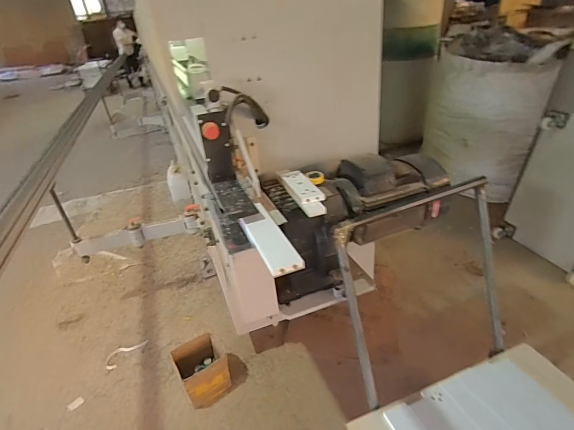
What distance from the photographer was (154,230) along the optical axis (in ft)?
6.250

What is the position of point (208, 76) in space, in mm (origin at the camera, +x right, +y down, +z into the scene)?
(-240, -425, 1091)

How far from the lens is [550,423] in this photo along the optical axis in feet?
3.321

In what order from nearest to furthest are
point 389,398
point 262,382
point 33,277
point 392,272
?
1. point 389,398
2. point 262,382
3. point 392,272
4. point 33,277

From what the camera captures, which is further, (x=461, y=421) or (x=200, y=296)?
(x=200, y=296)

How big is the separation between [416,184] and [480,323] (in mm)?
938

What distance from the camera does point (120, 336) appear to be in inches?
74.74

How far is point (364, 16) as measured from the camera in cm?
121.9

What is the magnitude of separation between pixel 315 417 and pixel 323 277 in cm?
62.8

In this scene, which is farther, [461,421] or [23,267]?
[23,267]

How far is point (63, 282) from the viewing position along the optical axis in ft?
7.595

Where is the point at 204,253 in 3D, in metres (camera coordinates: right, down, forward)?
(-0.556, 0.259, 2.407)

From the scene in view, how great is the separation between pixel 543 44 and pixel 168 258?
2661 millimetres

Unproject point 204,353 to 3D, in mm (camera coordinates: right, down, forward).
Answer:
(-373, 631, 1615)

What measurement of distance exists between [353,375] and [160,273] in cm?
137.8

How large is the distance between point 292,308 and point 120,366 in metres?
1.104

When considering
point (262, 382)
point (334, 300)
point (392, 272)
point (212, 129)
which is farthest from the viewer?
point (392, 272)

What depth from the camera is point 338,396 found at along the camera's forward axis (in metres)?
1.616

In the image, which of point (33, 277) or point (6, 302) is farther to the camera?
point (33, 277)

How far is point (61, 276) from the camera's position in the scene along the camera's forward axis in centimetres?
237.8

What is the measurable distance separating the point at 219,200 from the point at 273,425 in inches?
37.42

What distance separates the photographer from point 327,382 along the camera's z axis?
5.434 feet

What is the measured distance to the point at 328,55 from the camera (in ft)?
4.275
